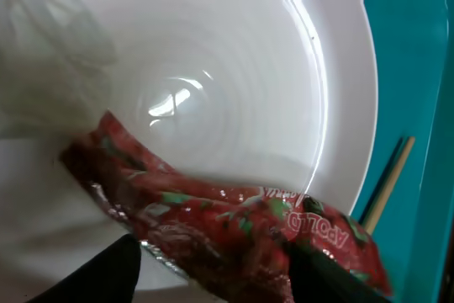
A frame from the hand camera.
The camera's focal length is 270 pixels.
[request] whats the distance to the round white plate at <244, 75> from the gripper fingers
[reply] 7.4 centimetres
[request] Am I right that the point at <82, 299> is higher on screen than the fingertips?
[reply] No
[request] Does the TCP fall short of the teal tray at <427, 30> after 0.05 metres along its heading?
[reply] Yes
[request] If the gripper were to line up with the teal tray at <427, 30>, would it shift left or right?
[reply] Right
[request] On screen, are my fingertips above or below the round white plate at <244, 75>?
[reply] Below
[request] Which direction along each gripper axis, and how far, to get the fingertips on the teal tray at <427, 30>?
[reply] Right: 13.2 centimetres, up: 6.6 centimetres, forward: 11.3 centimetres
